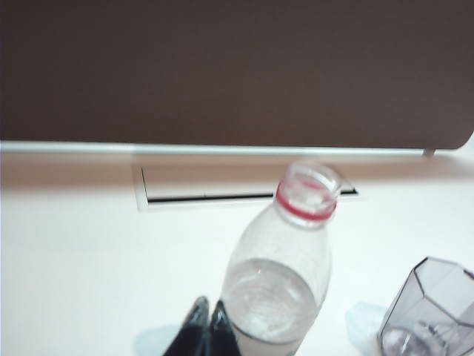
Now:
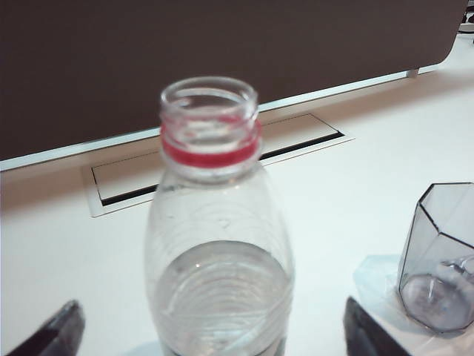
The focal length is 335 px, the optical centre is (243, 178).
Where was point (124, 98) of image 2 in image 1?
[183, 117]
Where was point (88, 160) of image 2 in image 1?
[135, 161]
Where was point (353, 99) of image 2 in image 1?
[372, 163]
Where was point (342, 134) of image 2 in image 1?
[357, 193]
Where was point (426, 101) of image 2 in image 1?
[436, 181]
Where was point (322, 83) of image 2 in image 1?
[349, 143]
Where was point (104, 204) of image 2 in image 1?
[149, 201]
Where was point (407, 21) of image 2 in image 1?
[435, 109]
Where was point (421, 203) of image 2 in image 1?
[415, 270]
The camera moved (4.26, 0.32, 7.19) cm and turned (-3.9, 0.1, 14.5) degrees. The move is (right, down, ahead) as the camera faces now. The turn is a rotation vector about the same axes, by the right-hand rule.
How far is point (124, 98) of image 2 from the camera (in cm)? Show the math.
Same point in image 1: (183, 117)
Lens distortion: small
Without the rotation = (183, 117) rotated by (3.9, -0.1, -14.5) degrees = (165, 111)
Disparity in x = 165 − 124 = 41 px
Pixels from centre = 165 − 243 = -78 px
Depth = (focal length × move right − pixels from centre × move ahead) ÷ disparity = (335 × 4.26 − (-78) × 7.19) ÷ 41 = (1427.1 − (-560.82)) ÷ 41 = 1987.92 ÷ 41 = 48.5 cm
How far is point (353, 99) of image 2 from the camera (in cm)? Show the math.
Same point in image 1: (372, 163)
Lens distortion: small
Without the rotation = (372, 163) rotated by (3.9, -0.1, -14.5) degrees = (362, 108)
Disparity in x = 362 − 353 = 9 px, too small to triangulate
Estimated depth ≈ 66.9 cm
